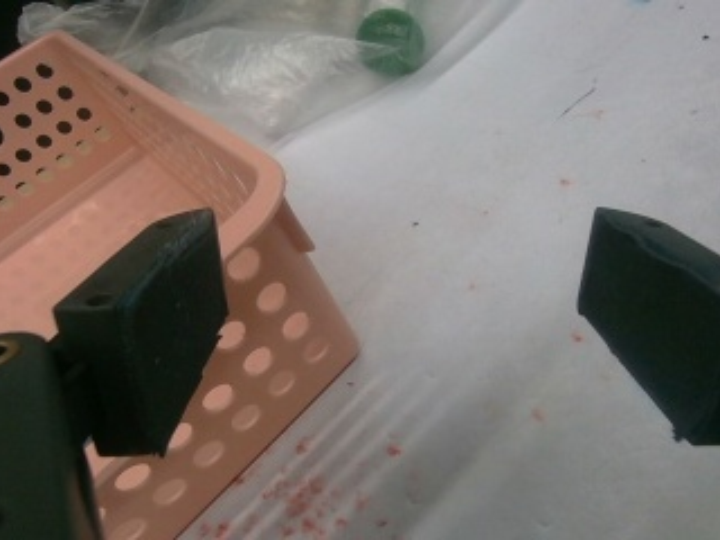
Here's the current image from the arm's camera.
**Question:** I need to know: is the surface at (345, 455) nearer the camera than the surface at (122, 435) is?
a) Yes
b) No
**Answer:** b)

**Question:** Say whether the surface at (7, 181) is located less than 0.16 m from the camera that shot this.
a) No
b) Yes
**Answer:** a)

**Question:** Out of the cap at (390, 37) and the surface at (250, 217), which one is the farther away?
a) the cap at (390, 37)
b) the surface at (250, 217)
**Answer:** a)

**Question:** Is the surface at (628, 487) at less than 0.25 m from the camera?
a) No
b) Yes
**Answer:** b)

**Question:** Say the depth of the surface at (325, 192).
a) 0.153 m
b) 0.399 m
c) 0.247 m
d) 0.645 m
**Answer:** c)

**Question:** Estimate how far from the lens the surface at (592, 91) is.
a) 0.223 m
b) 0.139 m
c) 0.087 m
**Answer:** a)

